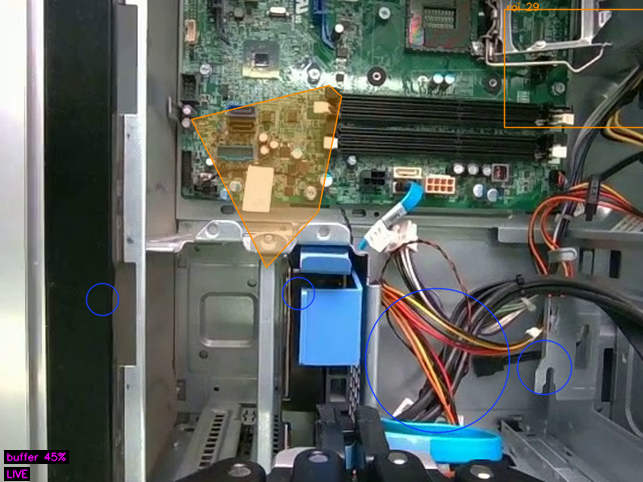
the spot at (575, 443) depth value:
29 centimeters
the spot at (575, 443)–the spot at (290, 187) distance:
24 centimeters
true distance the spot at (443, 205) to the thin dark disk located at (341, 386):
17 centimeters
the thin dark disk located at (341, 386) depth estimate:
16 centimeters
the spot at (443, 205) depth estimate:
30 centimeters
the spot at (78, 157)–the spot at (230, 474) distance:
10 centimeters
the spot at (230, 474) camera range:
10 centimeters
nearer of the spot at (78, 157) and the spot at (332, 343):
the spot at (78, 157)
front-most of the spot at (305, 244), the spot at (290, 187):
the spot at (305, 244)
